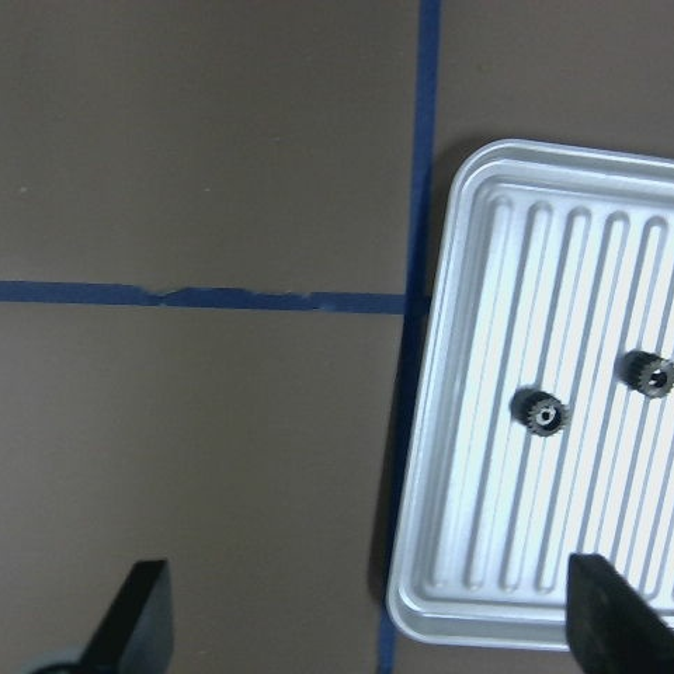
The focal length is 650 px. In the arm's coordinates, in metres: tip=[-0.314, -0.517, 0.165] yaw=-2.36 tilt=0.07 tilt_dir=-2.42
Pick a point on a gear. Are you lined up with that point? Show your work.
Gear: pixel (648, 372)
Spot straight below the gripper: (315, 412)
Offset right in the picture ≈ 0.165 m
Offset up in the picture ≈ 0.018 m
Picture right, in the arm's axes = (cos(yaw), sin(yaw)) = (cos(-2.36), sin(-2.36)) = (-0.710, -0.704)
Picture up, in the arm's axes = (-sin(yaw), cos(yaw)) = (0.704, -0.710)
Move = offset right · picture right + offset up · picture up = 0.165 · (-0.710, -0.704) + 0.018 · (0.704, -0.710) = (-0.104, -0.129) m
New position = tip + move = (-0.314, -0.517) + (-0.104, -0.129) = (-0.418, -0.646) m
Length of the move = √((-0.104)² + (-0.129)²) = 0.166 m
Lined up (within 0.02 m)? 0.166 ≥ 0.02, so no
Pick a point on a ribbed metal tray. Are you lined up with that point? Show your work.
Ribbed metal tray: pixel (586, 259)
Spot straight below the gripper: (315, 412)
Offset right in the picture ≈ 0.136 m
Offset up in the picture ≈ 0.075 m
Picture right, in the arm's axes = (cos(yaw), sin(yaw)) = (cos(-2.36), sin(-2.36)) = (-0.710, -0.704)
Picture up, in the arm's axes = (-sin(yaw), cos(yaw)) = (0.704, -0.710)
Move = offset right · picture right + offset up · picture up = 0.136 · (-0.710, -0.704) + 0.075 · (0.704, -0.710) = (-0.044, -0.149) m
New position = tip + move = (-0.314, -0.517) + (-0.044, -0.149) = (-0.358, -0.666) m
Length of the move = √((-0.044)² + (-0.149)²) = 0.155 m
Lined up (within 0.02 m)? 0.155 ≥ 0.02, so no
